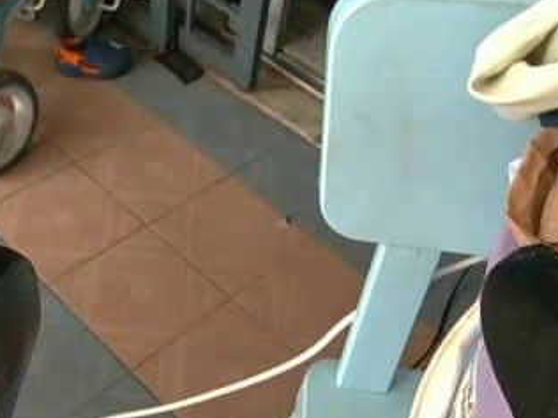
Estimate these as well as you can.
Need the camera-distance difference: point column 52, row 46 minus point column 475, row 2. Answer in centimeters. Point column 52, row 46 is farther from the camera than point column 475, row 2 by 93.5 centimetres.
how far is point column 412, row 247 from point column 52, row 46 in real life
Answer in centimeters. The direct distance between point column 52, row 46 and point column 412, row 247 works out to 104.6 centimetres.
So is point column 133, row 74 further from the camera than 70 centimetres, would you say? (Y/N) Y
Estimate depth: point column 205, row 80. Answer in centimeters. The estimated depth of point column 205, row 80 from the camera is 134.8 centimetres.
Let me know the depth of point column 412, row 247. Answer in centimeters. The camera sees point column 412, row 247 at a depth of 52.1 centimetres.
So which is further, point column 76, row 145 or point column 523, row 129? When point column 76, row 145 and point column 523, row 129 are compared by camera distance, the farther is point column 76, row 145.
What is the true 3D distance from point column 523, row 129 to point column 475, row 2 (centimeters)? Point column 523, row 129 and point column 475, row 2 are 8.6 centimetres apart.
